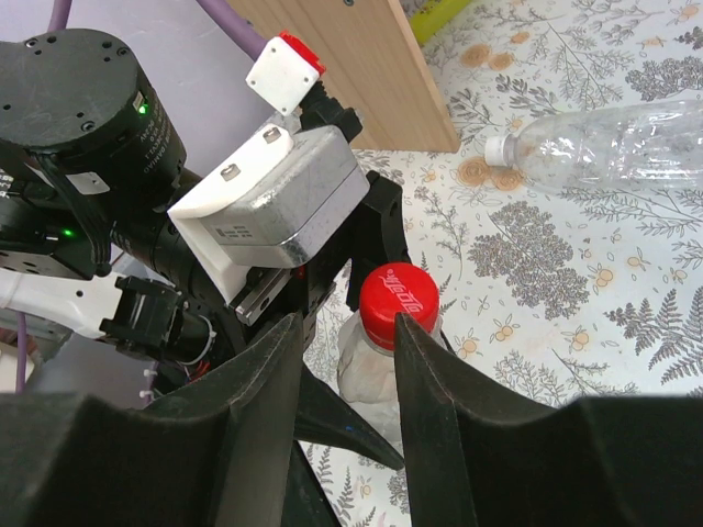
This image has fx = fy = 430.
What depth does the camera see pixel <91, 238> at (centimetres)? That's 20.0 centimetres.
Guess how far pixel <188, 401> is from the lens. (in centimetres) I'd say 7.5 centimetres.
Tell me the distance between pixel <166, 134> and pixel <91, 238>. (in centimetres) I get 6.5 centimetres.
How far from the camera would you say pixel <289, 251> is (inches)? Close to 4.8 inches.
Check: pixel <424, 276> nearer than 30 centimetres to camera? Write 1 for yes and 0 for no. 1
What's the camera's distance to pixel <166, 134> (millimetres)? Roughly 176 millimetres from the viewpoint.
